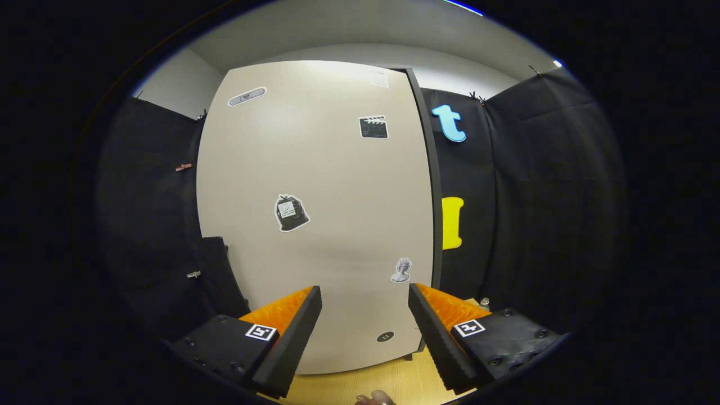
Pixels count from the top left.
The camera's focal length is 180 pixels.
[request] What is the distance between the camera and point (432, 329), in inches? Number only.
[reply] 3.1
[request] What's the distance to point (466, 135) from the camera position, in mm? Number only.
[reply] 886
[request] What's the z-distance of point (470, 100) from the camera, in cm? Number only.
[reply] 89.6
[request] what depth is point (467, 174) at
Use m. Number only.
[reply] 0.896
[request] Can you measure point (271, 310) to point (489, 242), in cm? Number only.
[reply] 118.3
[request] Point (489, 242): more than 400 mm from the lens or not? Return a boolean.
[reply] true
